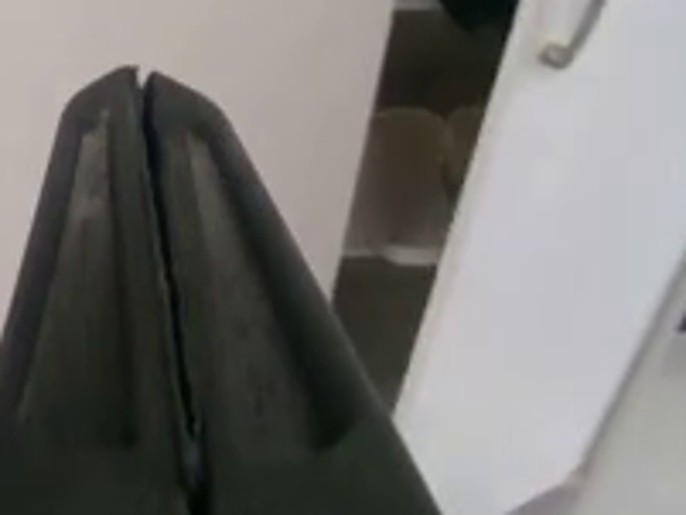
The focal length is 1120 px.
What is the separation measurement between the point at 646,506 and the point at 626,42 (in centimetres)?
64.2

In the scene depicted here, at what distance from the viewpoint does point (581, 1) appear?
0.554m

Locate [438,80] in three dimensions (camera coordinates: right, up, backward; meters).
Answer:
(0.066, 0.133, -0.882)

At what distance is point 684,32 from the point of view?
617mm

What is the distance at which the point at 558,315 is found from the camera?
0.747 meters

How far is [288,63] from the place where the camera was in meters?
0.599

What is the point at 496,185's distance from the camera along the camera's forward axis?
0.611 meters

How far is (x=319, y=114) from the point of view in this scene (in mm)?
631

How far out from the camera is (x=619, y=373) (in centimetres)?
85.0

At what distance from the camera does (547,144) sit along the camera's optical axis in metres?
0.615

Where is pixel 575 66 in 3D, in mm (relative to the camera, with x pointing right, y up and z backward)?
(107, 93, -584)

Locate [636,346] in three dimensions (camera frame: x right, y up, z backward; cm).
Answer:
(18.6, -5.7, -83.6)

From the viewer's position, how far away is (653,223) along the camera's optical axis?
2.414 feet
